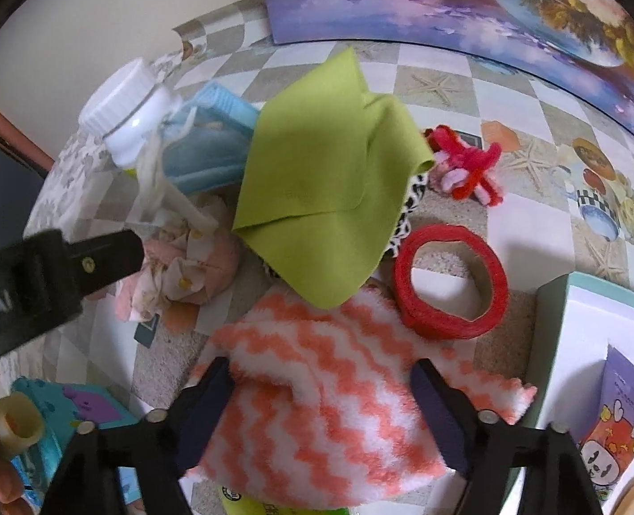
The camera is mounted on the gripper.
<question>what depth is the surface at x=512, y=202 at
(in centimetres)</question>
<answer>Around 13.0 cm.</answer>
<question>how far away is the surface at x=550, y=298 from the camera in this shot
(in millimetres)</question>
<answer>Around 93 mm.</answer>
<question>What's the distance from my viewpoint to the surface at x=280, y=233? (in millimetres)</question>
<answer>Around 119 mm.</answer>
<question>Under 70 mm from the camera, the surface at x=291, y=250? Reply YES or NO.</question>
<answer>NO.</answer>
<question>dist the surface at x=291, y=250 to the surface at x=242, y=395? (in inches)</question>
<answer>Around 2.6 in.</answer>
